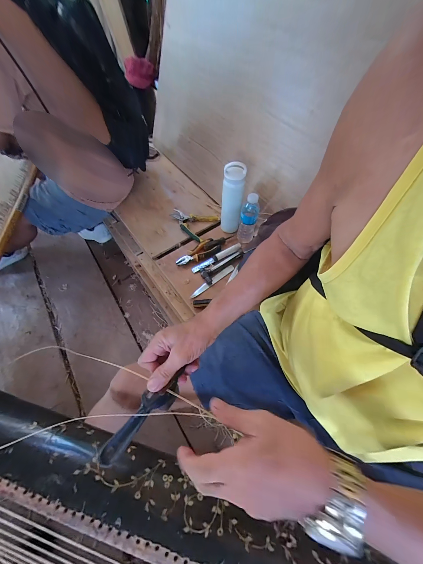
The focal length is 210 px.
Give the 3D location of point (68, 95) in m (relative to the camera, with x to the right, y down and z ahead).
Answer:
(-0.419, -0.548, 0.620)

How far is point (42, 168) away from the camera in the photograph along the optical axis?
62.0 centimetres

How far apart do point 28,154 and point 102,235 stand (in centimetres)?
44.9

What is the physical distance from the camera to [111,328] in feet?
2.891

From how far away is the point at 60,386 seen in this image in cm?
76.4

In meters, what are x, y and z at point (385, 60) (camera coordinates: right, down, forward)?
(0.125, -0.160, 0.153)

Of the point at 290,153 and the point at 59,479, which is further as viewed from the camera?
the point at 290,153

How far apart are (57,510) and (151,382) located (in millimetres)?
188

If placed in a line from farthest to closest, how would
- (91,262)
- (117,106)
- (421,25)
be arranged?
1. (91,262)
2. (117,106)
3. (421,25)

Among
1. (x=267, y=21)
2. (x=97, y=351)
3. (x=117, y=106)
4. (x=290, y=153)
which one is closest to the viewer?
(x=267, y=21)

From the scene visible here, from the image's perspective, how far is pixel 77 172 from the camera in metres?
0.636

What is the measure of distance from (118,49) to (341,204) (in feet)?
5.796

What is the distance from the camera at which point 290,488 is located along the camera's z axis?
0.188 m

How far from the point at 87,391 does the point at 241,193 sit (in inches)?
34.14

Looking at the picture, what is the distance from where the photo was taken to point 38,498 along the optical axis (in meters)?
0.277

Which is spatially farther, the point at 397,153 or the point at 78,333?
the point at 78,333

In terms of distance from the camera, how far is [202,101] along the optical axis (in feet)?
2.449

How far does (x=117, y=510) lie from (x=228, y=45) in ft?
3.023

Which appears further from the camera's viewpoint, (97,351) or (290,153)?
(97,351)

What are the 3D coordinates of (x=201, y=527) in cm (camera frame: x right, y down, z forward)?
(-1.3, 31.0, 26.7)

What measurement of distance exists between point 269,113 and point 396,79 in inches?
19.99

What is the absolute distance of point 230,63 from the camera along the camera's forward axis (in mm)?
580

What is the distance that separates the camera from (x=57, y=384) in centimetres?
76.8
